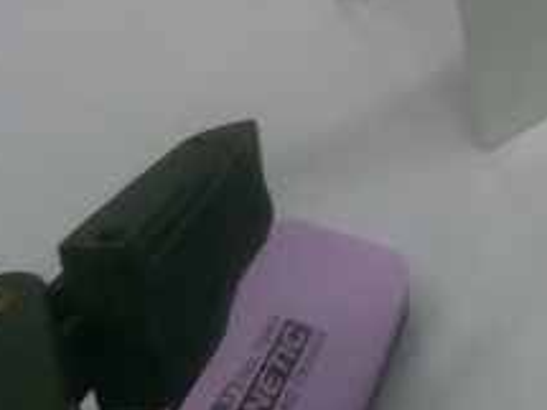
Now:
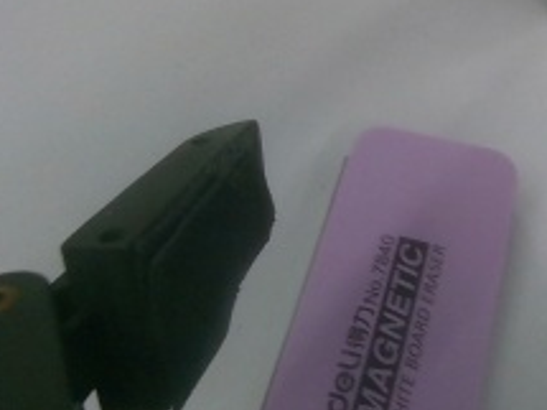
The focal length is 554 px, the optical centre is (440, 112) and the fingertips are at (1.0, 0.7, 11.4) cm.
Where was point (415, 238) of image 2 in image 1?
[302, 321]
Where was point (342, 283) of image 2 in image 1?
[222, 356]
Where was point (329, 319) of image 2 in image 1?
[200, 390]
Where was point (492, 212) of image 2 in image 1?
[380, 306]
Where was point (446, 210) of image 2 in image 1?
[336, 299]
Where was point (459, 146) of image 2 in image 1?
[362, 243]
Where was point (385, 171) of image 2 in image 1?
[289, 257]
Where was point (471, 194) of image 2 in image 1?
[364, 287]
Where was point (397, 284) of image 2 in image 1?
[273, 364]
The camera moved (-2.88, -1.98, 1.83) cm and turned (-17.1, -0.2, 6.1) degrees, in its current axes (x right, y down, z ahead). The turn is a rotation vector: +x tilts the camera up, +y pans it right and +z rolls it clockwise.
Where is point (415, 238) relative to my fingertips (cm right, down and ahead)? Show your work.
In image 1: (302, 321)
Lens distortion: small
Without the rotation = (302, 321) rotated by (17.1, 0.2, -6.1) degrees = (326, 159)
Disparity in x = 326 - 415 = -89 px
Pixels from centre = 326 - 440 = -114 px
Depth = (focal length · move right - pixels from centre · move ahead) / disparity = (554 · (-2.88) - (-114) · 1.83) / (-89) = (-1595.52 - (-208.62)) / (-89) = -1386.9 / (-89) = 15.6 cm
Right of the camera = (x - centre x) · depth / focal length = (415 - 440) · 15.6 / 554 = -0.7 cm
Down from the camera = (y - centre y) · depth / focal length = (238 - 112) · 15.6 / 554 = 3.5 cm
Offset = (right, down, depth) - fingertips = (-0.7, 3.5, 15.6) - (1.0, 0.7, 11.4) = (-1.7, 2.8, 4.2) cm
Would closing now pinch that exact spot? no
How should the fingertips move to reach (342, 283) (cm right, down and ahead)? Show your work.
In image 1: (222, 356)
Lens distortion: small
Without the rotation = (222, 356) rotated by (17.1, 0.2, -6.1) degrees = (259, 196)
Disparity in y = 196 - 283 = -87 px
Pixels from centre = 196 - 112 = 84 px
Depth = (focal length · move down - pixels from centre · move ahead) / disparity = (554 · (-1.98) - 84 · 1.83) / (-87) = (-1096.92 - 153.72) / (-87) = -1250.64 / (-87) = 14.4 cm
Right of the camera = (x - centre x) · depth / focal length = (342 - 440) · 14.4 / 554 = -2.5 cm
Down from the camera = (y - centre y) · depth / focal length = (283 - 112) · 14.4 / 554 = 4.4 cm
Offset = (right, down, depth) - fingertips = (-2.5, 4.4, 14.4) - (1.0, 0.7, 11.4) = (-3.5, 3.7, 3.0) cm
Would closing now pinch that exact spot? no
